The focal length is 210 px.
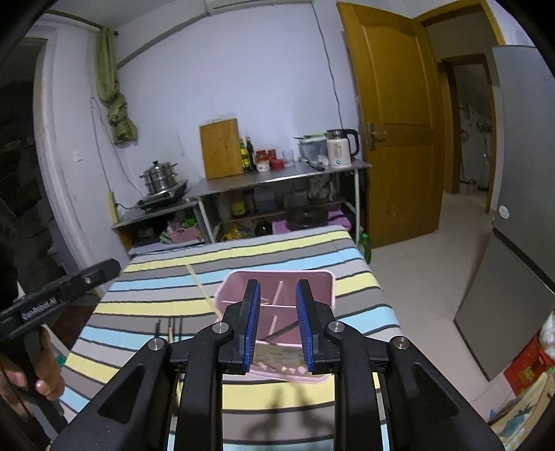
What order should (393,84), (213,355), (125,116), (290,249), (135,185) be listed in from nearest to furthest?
1. (213,355)
2. (290,249)
3. (393,84)
4. (125,116)
5. (135,185)

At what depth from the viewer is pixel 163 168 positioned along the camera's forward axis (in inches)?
51.13

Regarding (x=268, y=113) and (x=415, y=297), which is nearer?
(x=415, y=297)

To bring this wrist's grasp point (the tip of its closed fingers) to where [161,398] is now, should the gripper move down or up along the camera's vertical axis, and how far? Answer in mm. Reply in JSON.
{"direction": "down", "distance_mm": 17}

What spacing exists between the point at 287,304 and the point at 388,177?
1.420 m

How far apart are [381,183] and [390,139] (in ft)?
1.090

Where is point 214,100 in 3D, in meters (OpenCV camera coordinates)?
(-0.476, -1.020, 1.372)

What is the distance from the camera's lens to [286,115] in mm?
1461

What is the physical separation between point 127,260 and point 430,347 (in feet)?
6.894

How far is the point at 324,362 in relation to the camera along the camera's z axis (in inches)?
2.49

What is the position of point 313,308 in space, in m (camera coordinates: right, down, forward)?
(0.017, 0.035, 0.092)

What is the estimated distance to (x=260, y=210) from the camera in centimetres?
164.3

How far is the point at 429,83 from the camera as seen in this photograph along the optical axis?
3.329 feet

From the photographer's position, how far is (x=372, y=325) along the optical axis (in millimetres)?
313

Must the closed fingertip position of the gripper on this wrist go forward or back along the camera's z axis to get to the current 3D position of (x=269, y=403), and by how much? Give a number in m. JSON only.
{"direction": "forward", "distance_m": 0.102}

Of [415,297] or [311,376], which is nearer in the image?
[311,376]

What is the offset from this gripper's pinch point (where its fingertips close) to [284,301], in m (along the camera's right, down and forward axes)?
(0.012, 0.060, 0.158)

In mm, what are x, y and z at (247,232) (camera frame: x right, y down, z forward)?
(-231, 3, 1757)

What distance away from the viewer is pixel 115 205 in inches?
49.06

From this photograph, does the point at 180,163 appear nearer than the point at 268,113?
No

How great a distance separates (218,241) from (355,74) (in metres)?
1.507

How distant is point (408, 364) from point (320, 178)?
1551mm

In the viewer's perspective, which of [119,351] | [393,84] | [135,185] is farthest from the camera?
[135,185]

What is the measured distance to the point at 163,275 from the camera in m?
0.565

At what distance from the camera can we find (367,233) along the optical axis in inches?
61.62

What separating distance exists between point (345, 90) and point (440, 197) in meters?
1.234

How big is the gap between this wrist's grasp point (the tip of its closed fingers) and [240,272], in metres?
0.182
